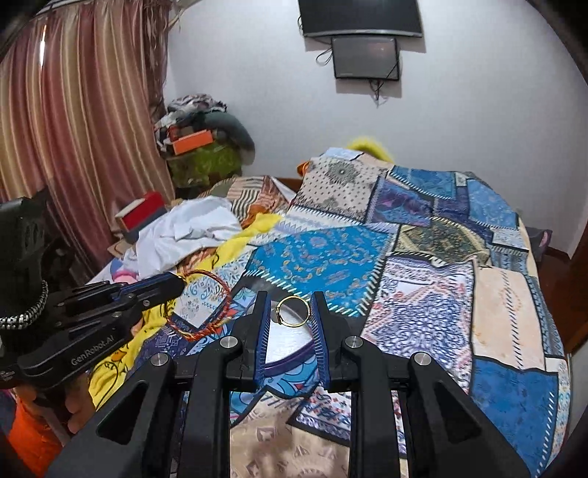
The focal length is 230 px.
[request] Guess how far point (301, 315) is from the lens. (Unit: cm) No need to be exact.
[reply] About 32 cm
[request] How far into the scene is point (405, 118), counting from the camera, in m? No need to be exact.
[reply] About 1.11 m
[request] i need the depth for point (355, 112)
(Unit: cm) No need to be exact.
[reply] About 123 cm
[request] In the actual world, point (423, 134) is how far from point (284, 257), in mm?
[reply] About 1318 mm
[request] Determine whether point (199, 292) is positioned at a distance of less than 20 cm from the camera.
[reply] Nope
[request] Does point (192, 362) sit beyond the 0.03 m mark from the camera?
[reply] Yep
